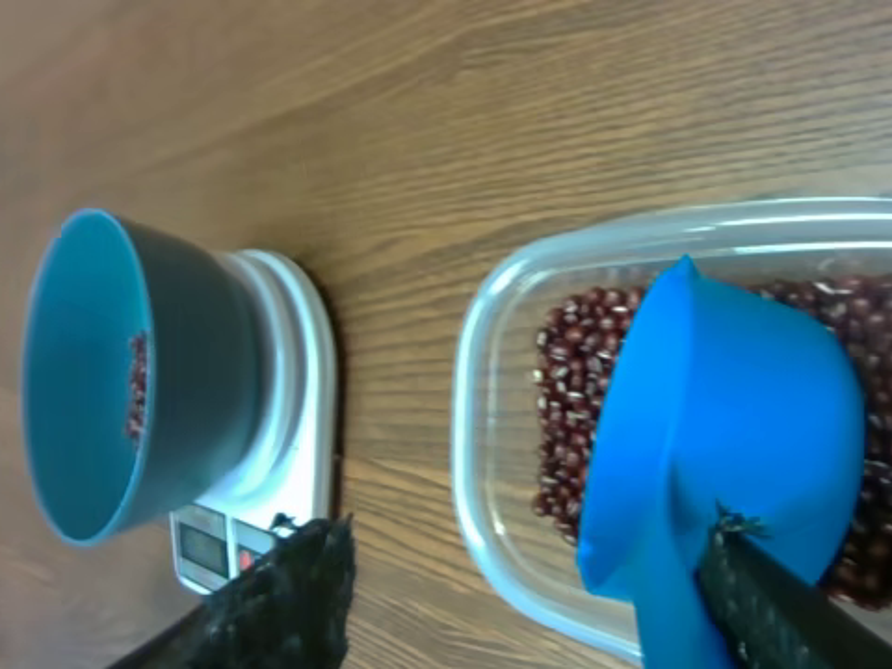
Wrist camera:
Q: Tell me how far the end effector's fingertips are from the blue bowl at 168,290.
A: 24.4 cm.
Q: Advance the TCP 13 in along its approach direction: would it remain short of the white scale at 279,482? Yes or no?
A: No.
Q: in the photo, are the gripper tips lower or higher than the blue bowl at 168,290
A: Lower.
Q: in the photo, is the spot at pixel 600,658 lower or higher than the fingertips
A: Lower.
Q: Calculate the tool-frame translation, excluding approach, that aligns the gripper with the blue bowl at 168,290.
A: Left 16.4 cm and down 2.3 cm.
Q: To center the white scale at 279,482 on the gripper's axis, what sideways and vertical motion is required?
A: Left 14.1 cm and down 14.2 cm.
